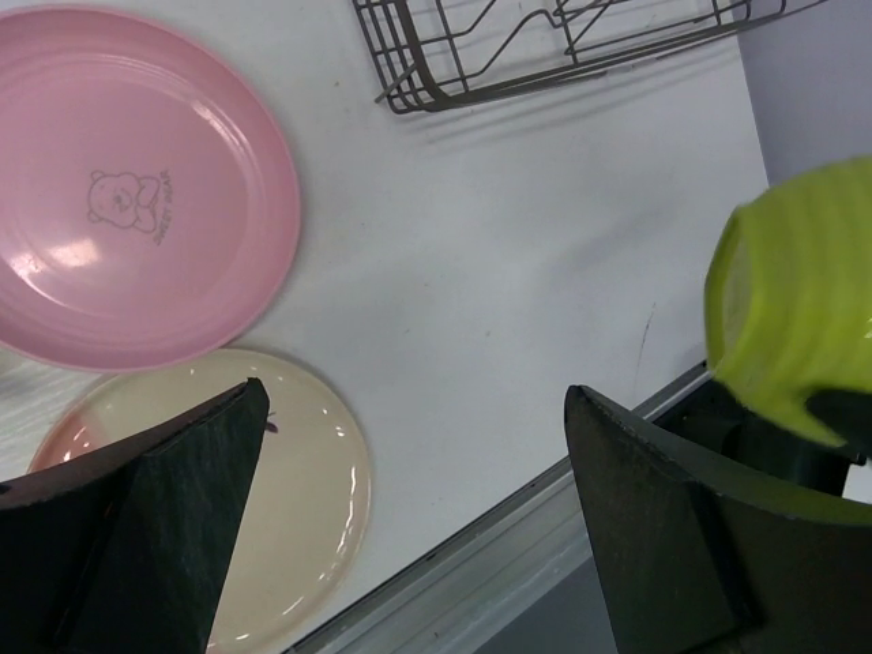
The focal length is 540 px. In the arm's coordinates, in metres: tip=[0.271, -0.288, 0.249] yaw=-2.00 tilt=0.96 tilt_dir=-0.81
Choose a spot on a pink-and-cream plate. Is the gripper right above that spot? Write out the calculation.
Pink-and-cream plate: pixel (307, 477)
Where the gripper would land: (263, 351)
Offset right in the image ~ 0.031 m
Offset up in the image ~ -0.088 m
Image right, in the arm's axes = (cos(yaw), sin(yaw)) = (cos(-2.00), sin(-2.00)) = (-0.416, -0.909)
Image up, in the arm's axes = (-sin(yaw), cos(yaw)) = (0.909, -0.416)
Move = offset right * image right + offset up * image up = 0.031 * (-0.416, -0.909) + (-0.088) * (0.909, -0.416) = (-0.093, 0.008) m
Goal = tip + move = (0.271, -0.288) + (-0.093, 0.008) = (0.178, -0.280) m
Distance to move = sqrt((-0.093)**2 + 0.008**2) = 0.093 m
Lined up (within 0.02 m)? 0.093 >= 0.02, so no
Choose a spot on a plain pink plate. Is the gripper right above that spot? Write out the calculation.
Plain pink plate: pixel (136, 191)
Where the gripper would land: (263, 351)
Offset right in the image ~ -0.075 m
Offset up in the image ~ 0.097 m
Image right, in the arm's axes = (cos(yaw), sin(yaw)) = (cos(-2.00), sin(-2.00)) = (-0.416, -0.909)
Image up, in the arm's axes = (-sin(yaw), cos(yaw)) = (0.909, -0.416)
Move = offset right * image right + offset up * image up = -0.075 * (-0.416, -0.909) + 0.097 * (0.909, -0.416) = (0.119, 0.028) m
Goal = tip + move = (0.271, -0.288) + (0.119, 0.028) = (0.390, -0.260) m
Distance to move = sqrt(0.119**2 + 0.028**2) = 0.122 m
Lined up (within 0.02 m)? 0.122 >= 0.02, so no
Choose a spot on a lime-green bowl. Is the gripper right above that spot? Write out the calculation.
Lime-green bowl: pixel (797, 300)
Where the gripper would land: (263, 351)
Offset right in the image ~ 0.125 m
Offset up in the image ~ 0.029 m
Image right, in the arm's axes = (cos(yaw), sin(yaw)) = (cos(-2.00), sin(-2.00)) = (-0.416, -0.909)
Image up, in the arm's axes = (-sin(yaw), cos(yaw)) = (0.909, -0.416)
Move = offset right * image right + offset up * image up = 0.125 * (-0.416, -0.909) + 0.029 * (0.909, -0.416) = (-0.026, -0.126) m
Goal = tip + move = (0.271, -0.288) + (-0.026, -0.126) = (0.245, -0.414) m
Distance to move = sqrt((-0.026)**2 + (-0.126)**2) = 0.129 m
Lined up (within 0.02 m)? 0.129 >= 0.02, so no
